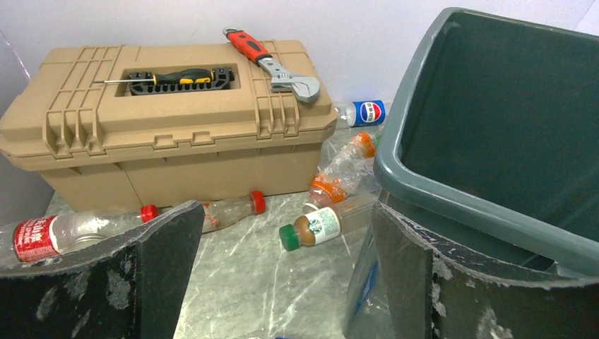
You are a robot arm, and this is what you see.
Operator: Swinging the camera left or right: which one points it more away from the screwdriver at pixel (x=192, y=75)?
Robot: right
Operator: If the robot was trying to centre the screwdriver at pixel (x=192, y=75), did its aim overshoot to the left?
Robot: no
